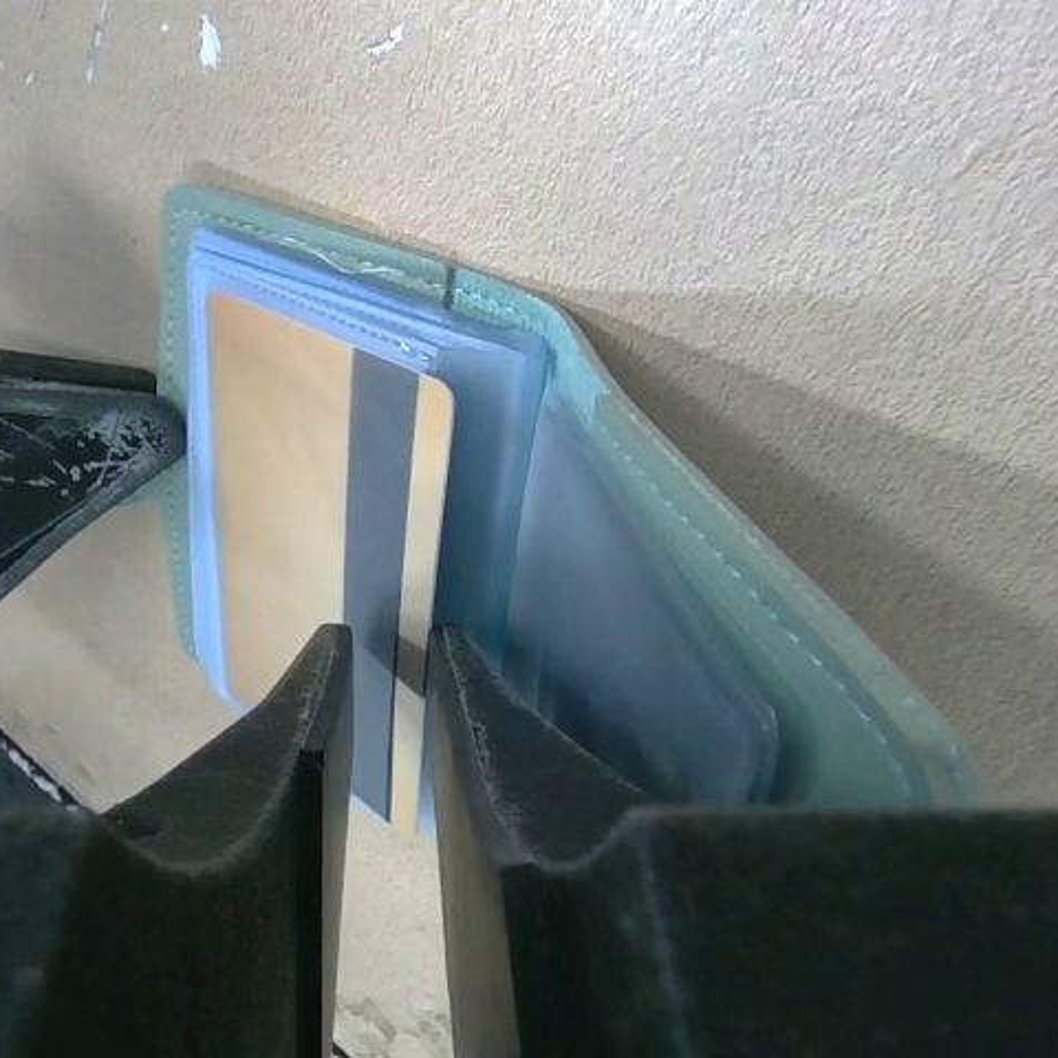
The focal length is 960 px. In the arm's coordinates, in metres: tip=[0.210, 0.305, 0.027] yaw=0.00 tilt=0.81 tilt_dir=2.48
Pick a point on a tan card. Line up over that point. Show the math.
Tan card: pixel (298, 486)
Where the gripper would land: (403, 633)
Error right in the image ≈ -0.024 m
Error up in the image ≈ 0.019 m
Image right, in the arm's axes = (cos(yaw), sin(yaw)) = (cos(0.00), sin(0.00)) = (1.000, 0.000)
Image up, in the arm's axes = (-sin(yaw), cos(yaw)) = (0.000, 1.000)
Move = error right × image right + error up × image up = -0.024 × (1.000, 0.000) + 0.019 × (0.000, 1.000) = (-0.024, 0.019) m
New position = tip + move = (0.210, 0.305) + (-0.024, 0.019) = (0.186, 0.324) m
Distance to move = √((-0.024)² + 0.019²) = 0.031 m
Lined up before the move (within 0.02 m)? 0.031 ≥ 0.02, so no
